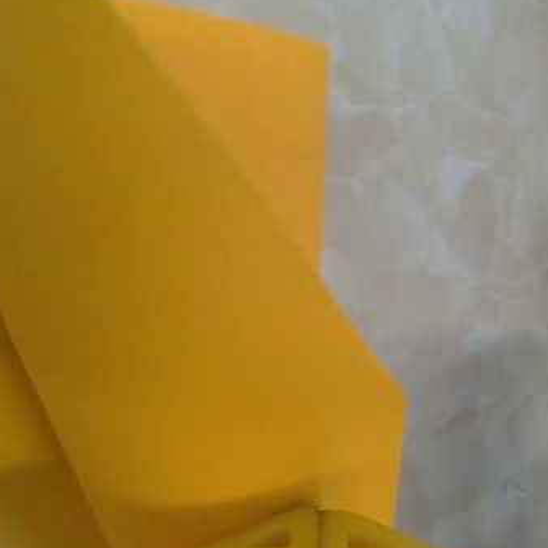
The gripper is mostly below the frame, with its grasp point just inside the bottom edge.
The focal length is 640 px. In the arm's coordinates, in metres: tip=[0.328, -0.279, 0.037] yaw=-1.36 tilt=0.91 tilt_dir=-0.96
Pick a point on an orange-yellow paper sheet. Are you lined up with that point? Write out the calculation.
Orange-yellow paper sheet: pixel (66, 180)
Spot straight below the gripper: (213, 497)
Offset right in the image ≈ -0.031 m
Offset up in the image ≈ 0.051 m
Image right, in the arm's axes = (cos(yaw), sin(yaw)) = (cos(-1.36), sin(-1.36)) = (0.209, -0.978)
Image up, in the arm's axes = (-sin(yaw), cos(yaw)) = (0.978, 0.209)
Move = offset right · image right + offset up · image up = -0.031 · (0.209, -0.978) + 0.051 · (0.978, 0.209) = (0.043, 0.041) m
Target = tip + move = (0.328, -0.279) + (0.043, 0.041) = (0.371, -0.238) m
Length of the move = √(0.043² + 0.041²) = 0.059 m
Lined up (within 0.02 m)? 0.059 ≥ 0.02, so no
